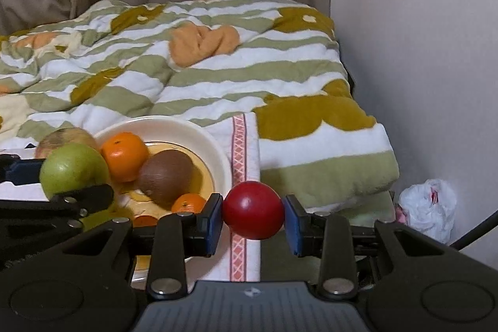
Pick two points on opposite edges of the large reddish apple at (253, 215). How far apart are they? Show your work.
Physical size: about 2.8 cm
Edge pixels: (253, 181), (253, 239)
Size in pixels = 239 - 181 = 58 px
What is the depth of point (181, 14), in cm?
102.0
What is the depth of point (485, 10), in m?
0.368
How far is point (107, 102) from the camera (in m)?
0.639
